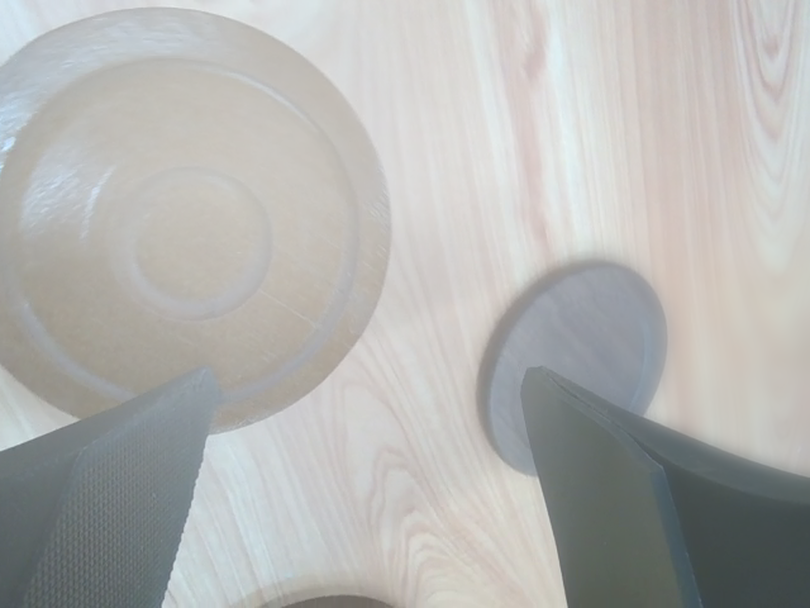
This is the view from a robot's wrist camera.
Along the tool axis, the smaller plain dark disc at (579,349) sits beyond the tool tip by four centimetres.
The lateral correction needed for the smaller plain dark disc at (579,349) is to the right.
